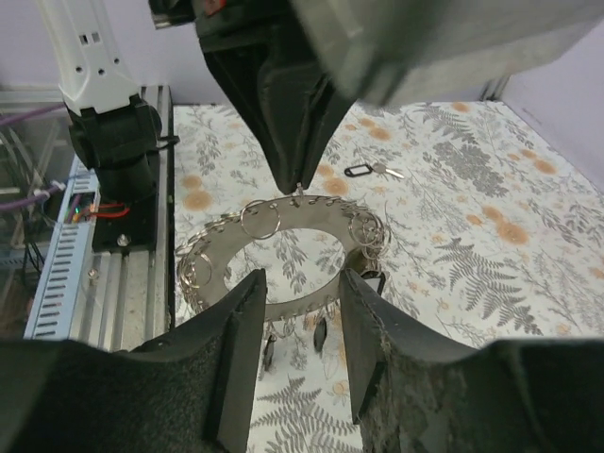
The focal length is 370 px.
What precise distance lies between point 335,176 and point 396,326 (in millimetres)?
494

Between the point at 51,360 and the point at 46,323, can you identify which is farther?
the point at 46,323

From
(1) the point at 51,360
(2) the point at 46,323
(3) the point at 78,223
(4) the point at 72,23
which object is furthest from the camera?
(3) the point at 78,223

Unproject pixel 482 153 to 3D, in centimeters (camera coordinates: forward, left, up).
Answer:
(66.4, -32.1, 14.0)

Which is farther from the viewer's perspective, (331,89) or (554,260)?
(554,260)

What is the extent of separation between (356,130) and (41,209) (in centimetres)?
49.5

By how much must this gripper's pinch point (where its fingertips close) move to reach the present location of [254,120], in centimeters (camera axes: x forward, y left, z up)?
(2.8, 2.4, 7.2)

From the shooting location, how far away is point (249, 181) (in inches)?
21.28

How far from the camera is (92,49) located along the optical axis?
0.334m

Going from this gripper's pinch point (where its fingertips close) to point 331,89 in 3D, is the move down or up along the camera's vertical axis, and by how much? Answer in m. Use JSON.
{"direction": "up", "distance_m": 0.068}

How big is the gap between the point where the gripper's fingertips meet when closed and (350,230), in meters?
0.078

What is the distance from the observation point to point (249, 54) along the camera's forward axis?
0.145 meters

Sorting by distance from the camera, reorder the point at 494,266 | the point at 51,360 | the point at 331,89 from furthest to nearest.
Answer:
the point at 494,266
the point at 331,89
the point at 51,360

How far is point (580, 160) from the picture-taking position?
67.7cm

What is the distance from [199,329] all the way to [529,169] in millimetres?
716

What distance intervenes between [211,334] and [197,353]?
0.049ft

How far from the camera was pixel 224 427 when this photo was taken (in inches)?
2.99

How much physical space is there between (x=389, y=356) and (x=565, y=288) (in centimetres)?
51.9

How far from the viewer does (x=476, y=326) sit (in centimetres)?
41.8

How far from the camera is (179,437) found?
0.059 m

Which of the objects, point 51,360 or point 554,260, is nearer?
point 51,360

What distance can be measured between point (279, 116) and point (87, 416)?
0.115 m

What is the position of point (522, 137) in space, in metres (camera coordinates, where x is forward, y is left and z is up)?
(0.721, -0.428, 0.184)

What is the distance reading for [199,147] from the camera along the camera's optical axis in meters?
0.582

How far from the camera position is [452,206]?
21.88 inches

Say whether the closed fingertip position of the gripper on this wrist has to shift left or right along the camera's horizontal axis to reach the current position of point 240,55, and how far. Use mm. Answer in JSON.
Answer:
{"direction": "left", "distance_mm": 25}

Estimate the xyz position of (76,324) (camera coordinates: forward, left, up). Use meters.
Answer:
(0.366, 0.229, -0.094)
